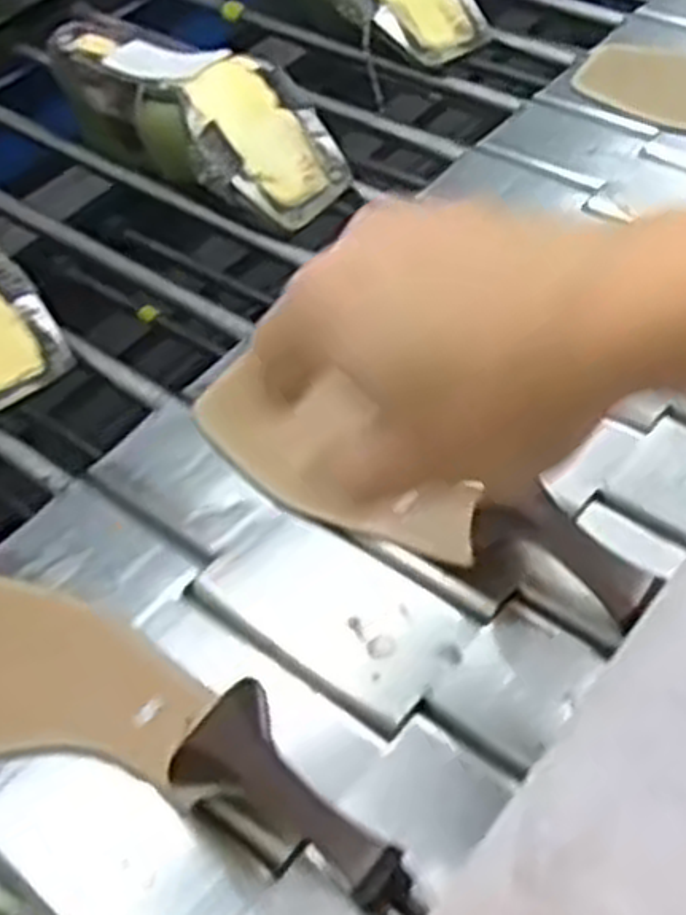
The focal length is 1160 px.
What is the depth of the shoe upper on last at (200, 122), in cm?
74.1
